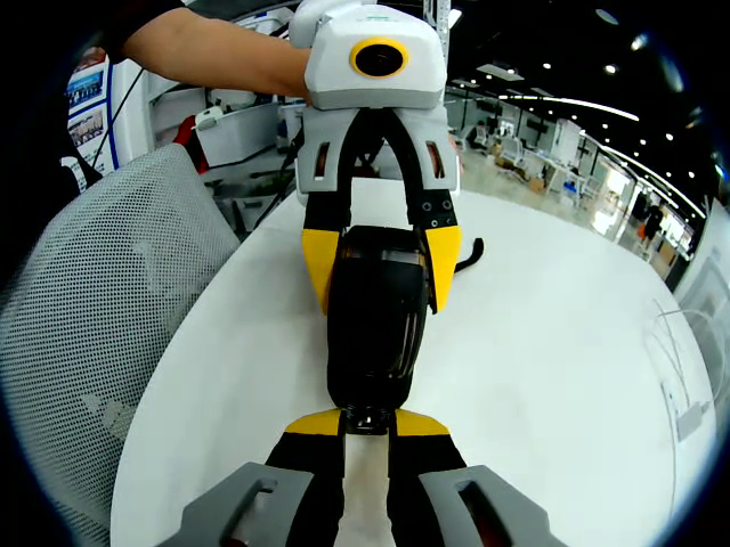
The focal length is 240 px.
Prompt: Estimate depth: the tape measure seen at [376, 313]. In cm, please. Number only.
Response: 10.5

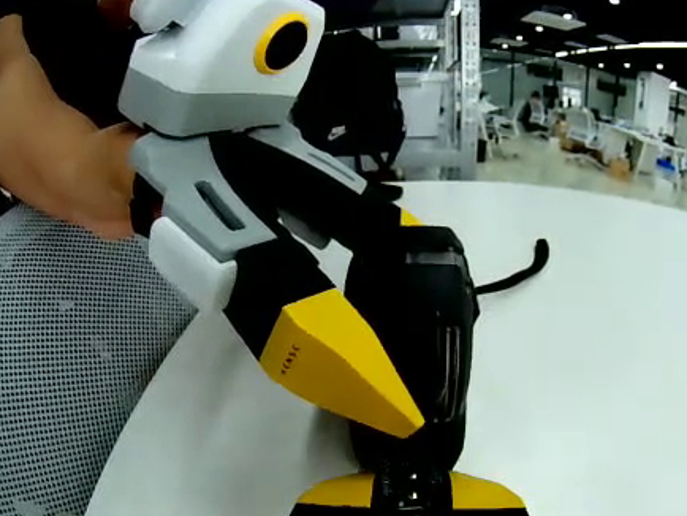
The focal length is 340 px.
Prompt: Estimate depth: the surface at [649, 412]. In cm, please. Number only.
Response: 10.8

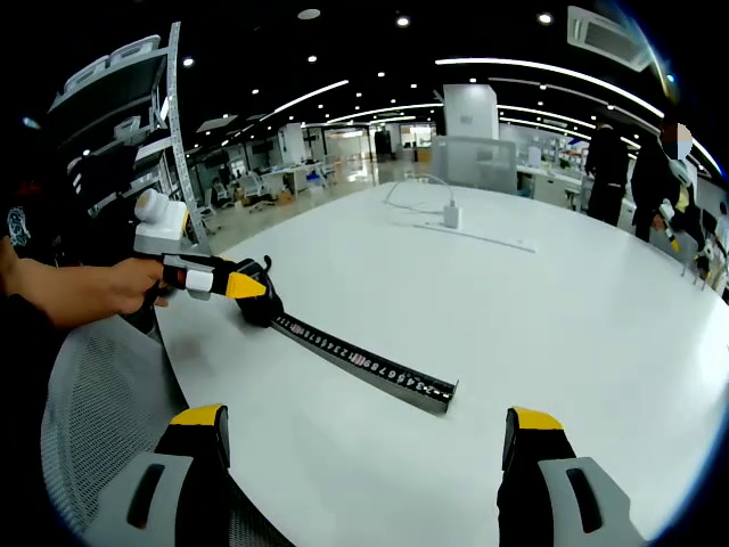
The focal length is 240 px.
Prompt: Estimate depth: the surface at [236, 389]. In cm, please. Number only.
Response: 22.8

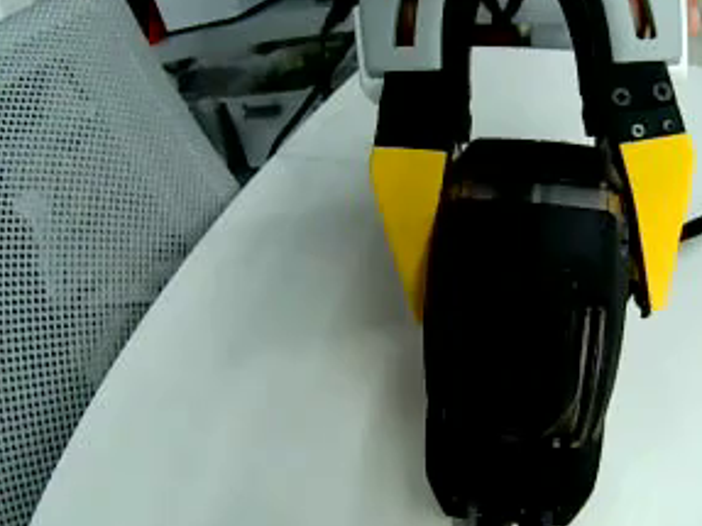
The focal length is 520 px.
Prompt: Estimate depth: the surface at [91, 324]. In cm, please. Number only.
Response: 23.7

